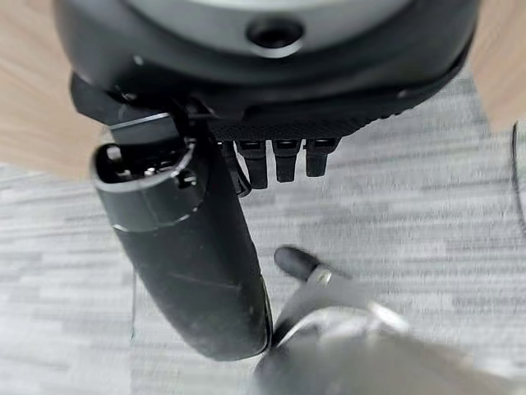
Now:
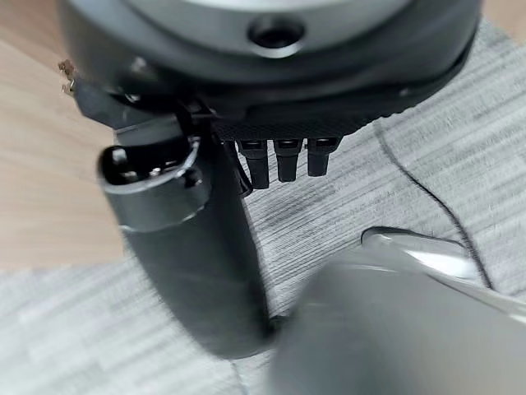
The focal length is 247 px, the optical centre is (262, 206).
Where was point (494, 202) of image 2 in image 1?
[392, 280]
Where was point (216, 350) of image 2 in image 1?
on the gripper
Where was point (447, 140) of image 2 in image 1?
[381, 209]
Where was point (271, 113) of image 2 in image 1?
on the gripper
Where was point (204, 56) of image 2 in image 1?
on the gripper
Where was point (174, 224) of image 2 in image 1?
on the gripper
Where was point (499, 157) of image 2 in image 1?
[417, 244]
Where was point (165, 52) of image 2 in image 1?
on the gripper
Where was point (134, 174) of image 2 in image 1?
on the gripper
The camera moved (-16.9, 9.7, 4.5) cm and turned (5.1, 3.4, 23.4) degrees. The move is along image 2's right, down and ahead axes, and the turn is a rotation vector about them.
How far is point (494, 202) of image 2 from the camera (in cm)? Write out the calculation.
Match in image 1: (392, 280)
Lens distortion: small
Without the rotation = (392, 280) rotated by (-5.1, -3.4, -23.4) degrees = (399, 246)
Shift in x = 399 - 494 = -95 px
Pixels from centre = 399 - 262 = 137 px
Depth = (focal length * move right - pixels from centre * move ahead) / shift = (247 * (-16.9) - 137 * 4.5) / (-95) = (-4174.3 - 616.5) / (-95) = -4790.8 / (-95) = 50.4 cm
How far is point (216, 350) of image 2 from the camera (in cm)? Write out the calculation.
Match in image 1: it moves with the camera, so can't triangulate
Depth by eye: about 10.1 cm
